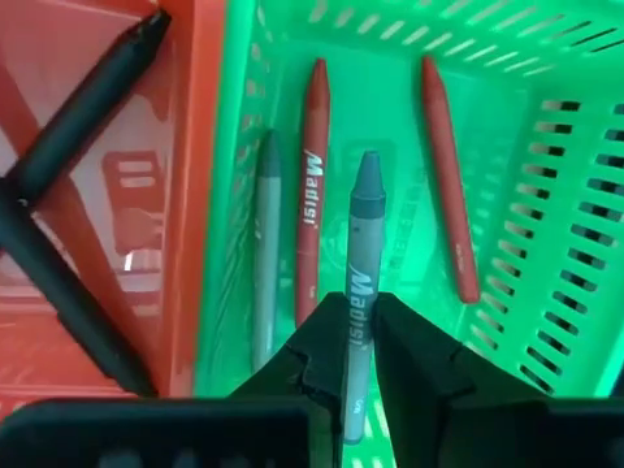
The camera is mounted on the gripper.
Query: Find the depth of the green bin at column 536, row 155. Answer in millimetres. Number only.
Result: 139
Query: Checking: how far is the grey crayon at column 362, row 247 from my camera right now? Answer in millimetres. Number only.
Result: 96
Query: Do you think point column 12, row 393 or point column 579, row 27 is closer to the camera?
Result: point column 579, row 27
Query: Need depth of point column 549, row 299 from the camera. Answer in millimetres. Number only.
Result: 131
